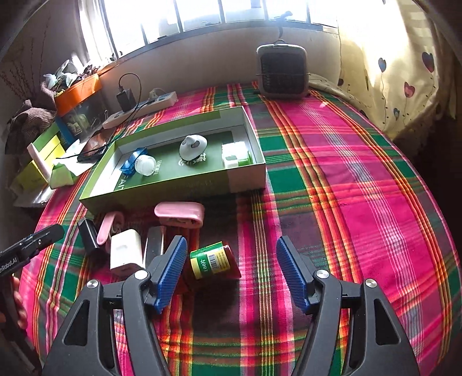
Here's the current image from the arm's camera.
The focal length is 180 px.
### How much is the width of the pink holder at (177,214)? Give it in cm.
Maybe 2.4 centimetres.

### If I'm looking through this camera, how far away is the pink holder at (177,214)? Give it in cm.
It's about 15.5 centimetres away.

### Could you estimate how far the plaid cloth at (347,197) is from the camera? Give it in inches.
Somewhere near 6.3 inches.

